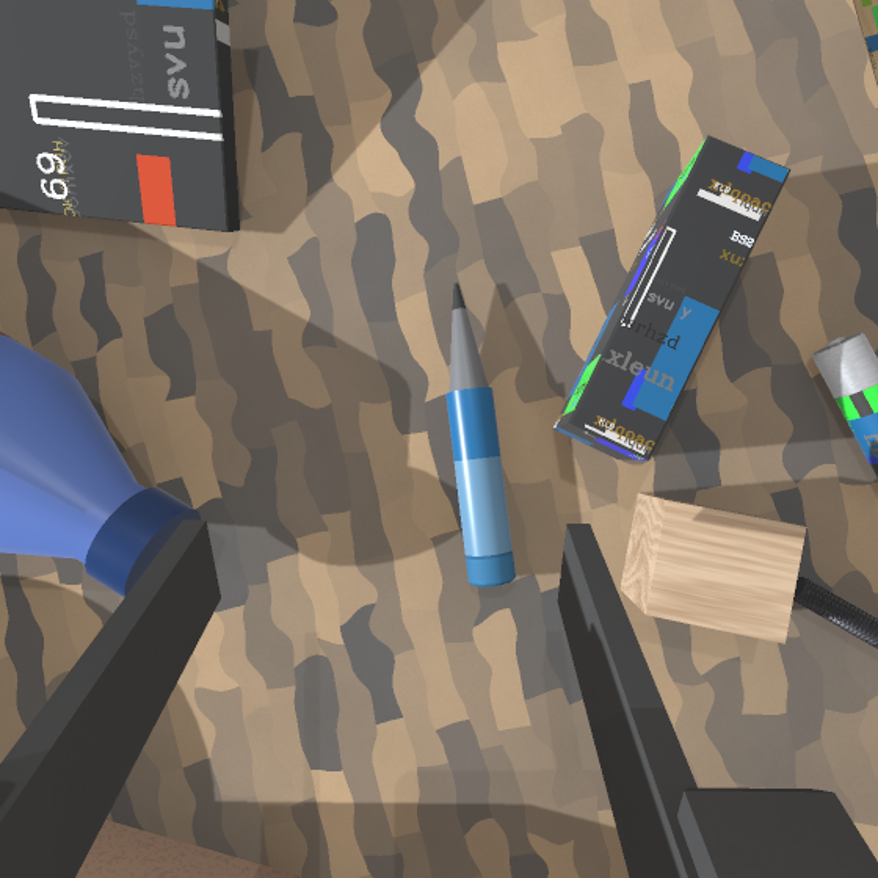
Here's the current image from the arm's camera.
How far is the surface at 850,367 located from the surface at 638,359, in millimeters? 71 mm
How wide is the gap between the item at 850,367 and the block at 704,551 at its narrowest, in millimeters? 36 mm
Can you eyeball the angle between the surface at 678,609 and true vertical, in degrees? 90°
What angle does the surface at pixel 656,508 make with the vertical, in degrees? 0°
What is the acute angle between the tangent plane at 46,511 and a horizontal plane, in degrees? 25°
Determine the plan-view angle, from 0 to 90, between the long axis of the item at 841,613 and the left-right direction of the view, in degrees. 30°
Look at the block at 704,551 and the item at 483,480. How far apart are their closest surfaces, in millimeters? 34 mm
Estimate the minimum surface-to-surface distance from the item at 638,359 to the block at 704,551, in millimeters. 13 mm
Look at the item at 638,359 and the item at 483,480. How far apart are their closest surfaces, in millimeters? 18 mm
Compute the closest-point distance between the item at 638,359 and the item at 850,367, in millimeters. 38 mm
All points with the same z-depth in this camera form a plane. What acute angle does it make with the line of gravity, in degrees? 85°
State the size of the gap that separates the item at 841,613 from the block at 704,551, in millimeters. 11 mm
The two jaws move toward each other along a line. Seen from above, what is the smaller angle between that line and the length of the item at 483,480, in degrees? 83°
